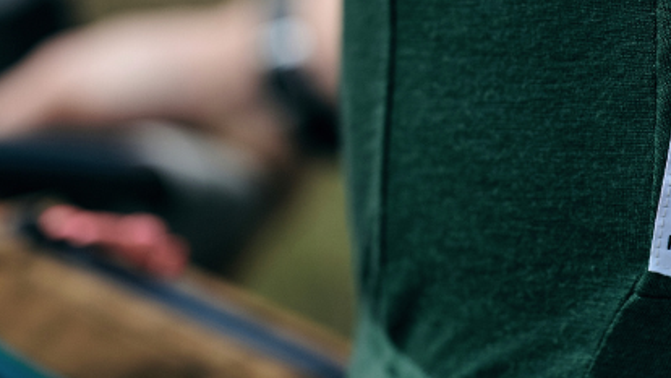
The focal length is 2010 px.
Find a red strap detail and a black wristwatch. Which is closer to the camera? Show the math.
Red strap detail: pixel (119, 239), depth ≈ 65.7 cm
Black wristwatch: pixel (294, 75), depth ≈ 82.5 cm
Comparison: 65.7 < 82.5
Answer: red strap detail
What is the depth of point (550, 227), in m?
0.48
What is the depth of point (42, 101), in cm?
83.9
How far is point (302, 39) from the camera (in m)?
0.82
